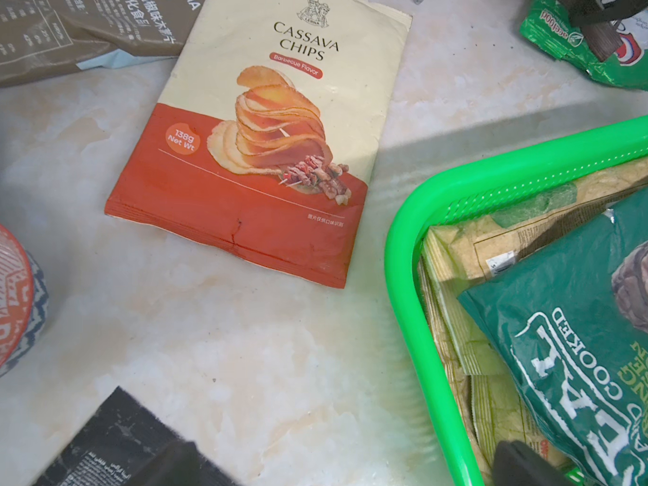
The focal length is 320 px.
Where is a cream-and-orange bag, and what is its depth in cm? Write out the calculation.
Location: (247, 171)
Edge pixels: (170, 77), (377, 146)
Span in the image = √((377 - 170)² + (146 - 77)²) = 218 px
True span ≈ 18.7 cm
Depth = focal length · true span / span in the image = 320 · 18.7 / 218 = 27.4 cm
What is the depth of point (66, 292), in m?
0.241
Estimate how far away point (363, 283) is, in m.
0.279
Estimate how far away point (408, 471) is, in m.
0.253
